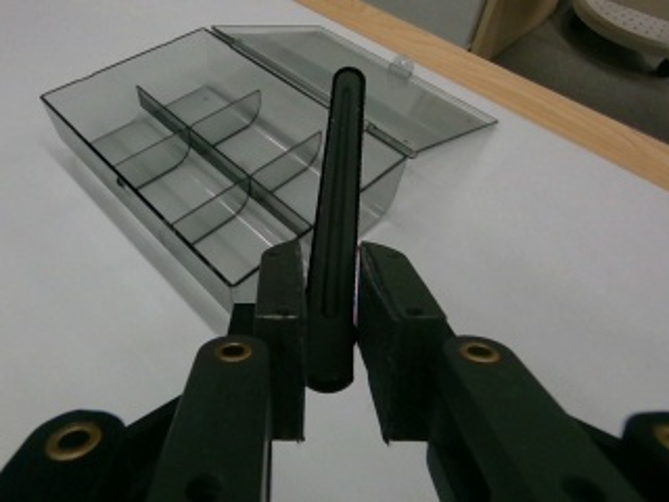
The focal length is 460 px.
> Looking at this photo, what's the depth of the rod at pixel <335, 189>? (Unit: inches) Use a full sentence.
Looking through the camera, the rod at pixel <335, 189> is about 5.0 inches away.
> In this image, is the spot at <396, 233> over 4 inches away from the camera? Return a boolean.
true
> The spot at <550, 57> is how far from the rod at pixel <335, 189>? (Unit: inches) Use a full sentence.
Going straight from the rod at pixel <335, 189> to the spot at <550, 57> covers 71.2 inches.
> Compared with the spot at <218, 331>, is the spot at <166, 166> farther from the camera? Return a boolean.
true
